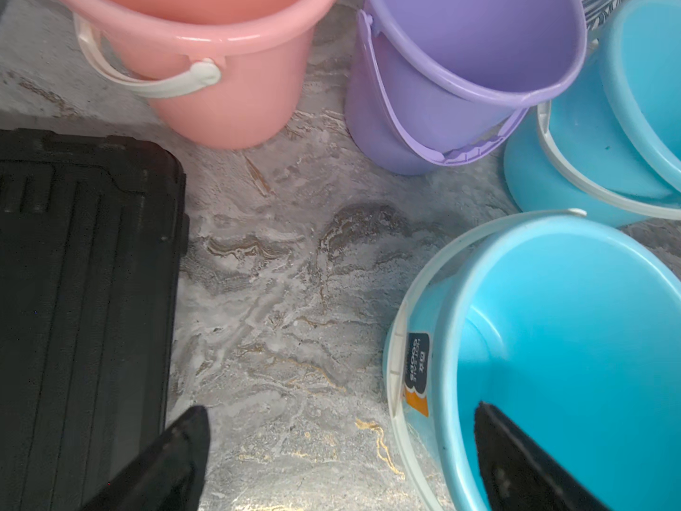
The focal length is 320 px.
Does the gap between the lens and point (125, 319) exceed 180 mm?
yes
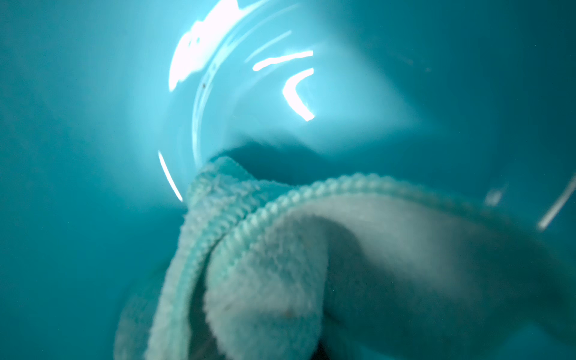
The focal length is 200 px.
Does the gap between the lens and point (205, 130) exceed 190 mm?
no
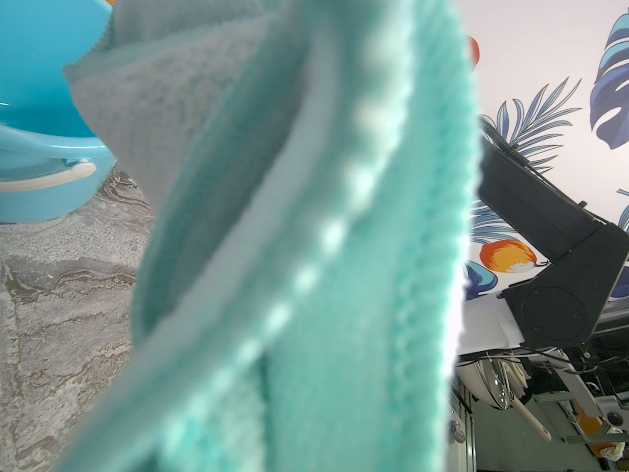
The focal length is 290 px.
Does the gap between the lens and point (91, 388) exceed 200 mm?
yes
